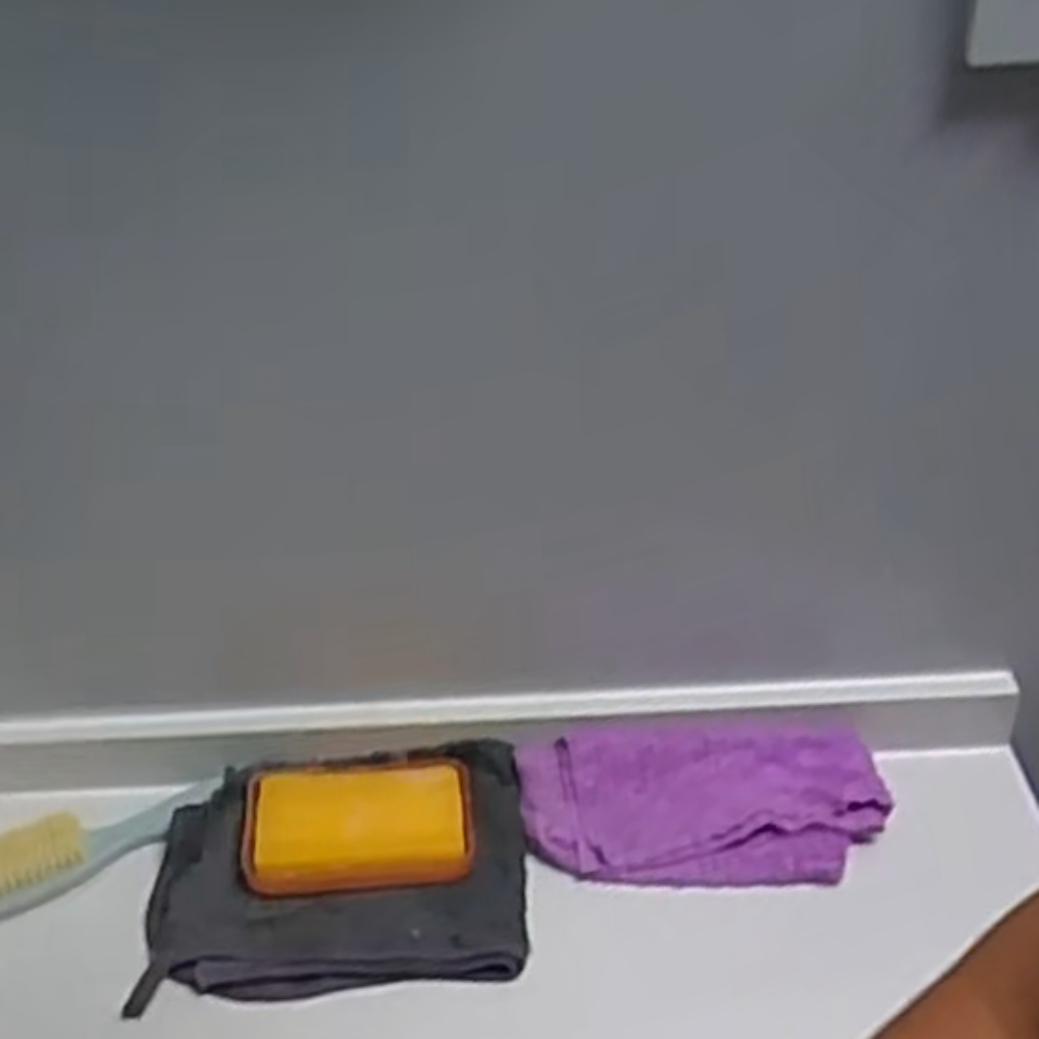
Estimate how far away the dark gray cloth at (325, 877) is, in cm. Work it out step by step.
Endpoints: (150, 893), (527, 854)
True size ~ 19.3 cm
Apparent size = sqrt((527 - 150)**2 + (893 - 854)**2) = 379 px
Focal length ~ 1370 px
Distance = focal length * true size / apparent size = 1370 * 19.3 / 379 = 69.8 cm
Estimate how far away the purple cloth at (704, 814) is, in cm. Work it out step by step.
Endpoints: (522, 805), (893, 805)
True size ~ 19.2 cm
Apparent size = 893 - 522 = 371 px
Distance = focal length * true size / apparent size = 1370 * 19.2 / 371 = 70.9 cm
